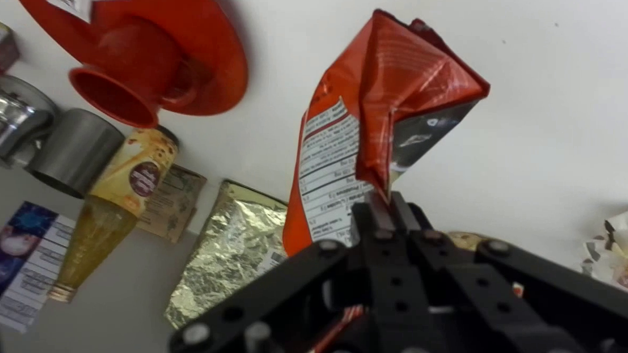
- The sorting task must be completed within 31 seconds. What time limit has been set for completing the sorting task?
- The sorting task must be completed within 31 seconds.
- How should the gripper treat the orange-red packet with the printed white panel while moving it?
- It should hold the packet firmly but gently so that the thin wrapper neither slips nor tears.
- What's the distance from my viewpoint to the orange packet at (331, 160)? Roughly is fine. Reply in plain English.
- From the lens, the orange packet at (331, 160) is about 18 cm away.
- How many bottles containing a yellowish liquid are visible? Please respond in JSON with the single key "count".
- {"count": 1}
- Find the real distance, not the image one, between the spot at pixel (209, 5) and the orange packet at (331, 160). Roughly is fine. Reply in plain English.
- Straight-line distance, the spot at pixel (209, 5) to the orange packet at (331, 160): 23 cm.
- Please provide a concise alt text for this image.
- A black gripper holds an orange-red packet above a pale surface with assorted household items and packaging.
